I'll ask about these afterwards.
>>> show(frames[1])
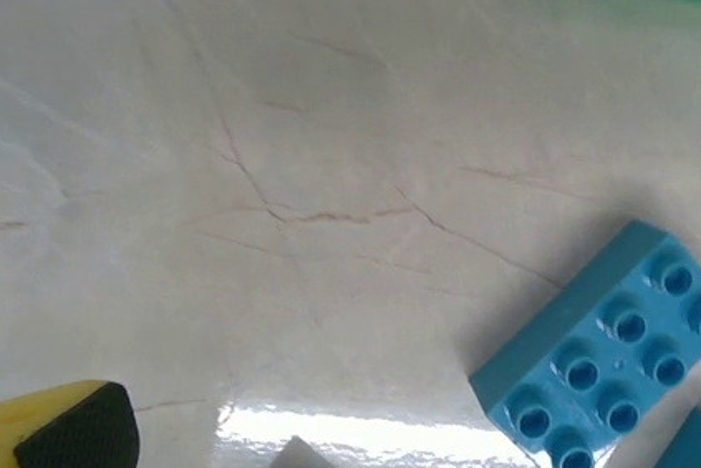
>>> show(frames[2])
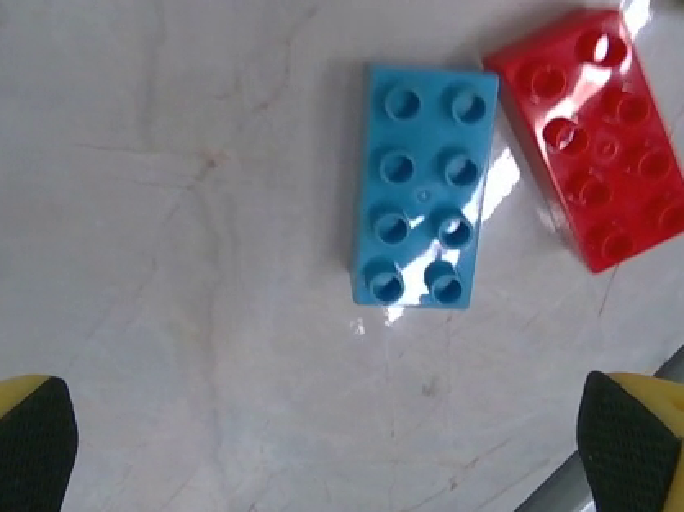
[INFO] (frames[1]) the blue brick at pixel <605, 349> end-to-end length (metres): 0.06
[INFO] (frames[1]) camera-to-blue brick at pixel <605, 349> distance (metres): 0.16
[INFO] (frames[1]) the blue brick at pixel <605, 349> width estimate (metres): 0.03
